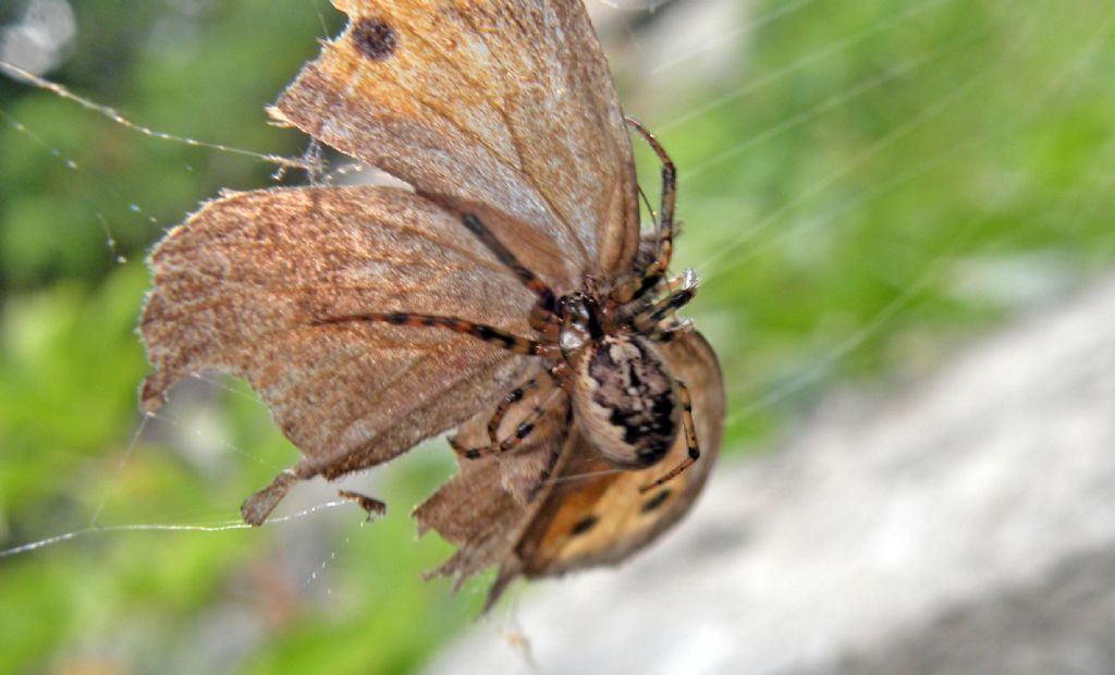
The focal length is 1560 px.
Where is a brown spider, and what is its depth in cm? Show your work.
Pixel: (593, 350)
Opposite edges: (319, 319), (690, 403)
Size in the image = sqrt((690 - 319)^2 + (403 - 319)^2) = 380 px
Actual size ≈ 1.7 cm
Depth = focal length * actual size / size in the image = 1560 * 1.7 / 380 = 7.0 cm
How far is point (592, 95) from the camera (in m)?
0.065
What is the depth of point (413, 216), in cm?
6.5
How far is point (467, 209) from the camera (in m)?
0.066
